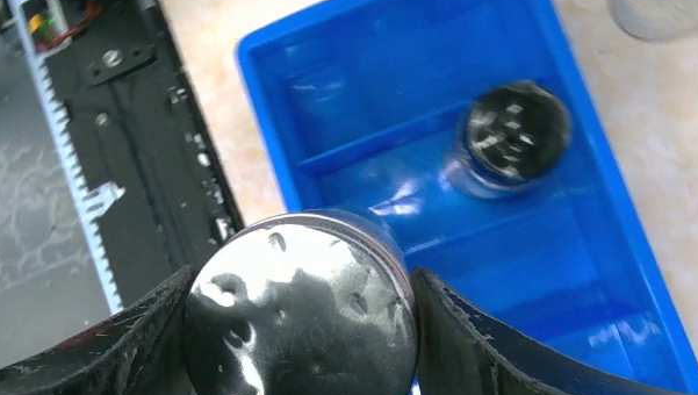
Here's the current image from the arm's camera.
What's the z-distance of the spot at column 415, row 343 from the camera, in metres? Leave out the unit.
0.112

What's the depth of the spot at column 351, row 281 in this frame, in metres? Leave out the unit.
0.112

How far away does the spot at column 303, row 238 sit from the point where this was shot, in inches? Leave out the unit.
4.4

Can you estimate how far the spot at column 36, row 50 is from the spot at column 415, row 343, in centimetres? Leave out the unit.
47.7

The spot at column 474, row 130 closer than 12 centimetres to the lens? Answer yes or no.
No

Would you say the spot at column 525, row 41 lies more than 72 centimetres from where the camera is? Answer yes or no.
No

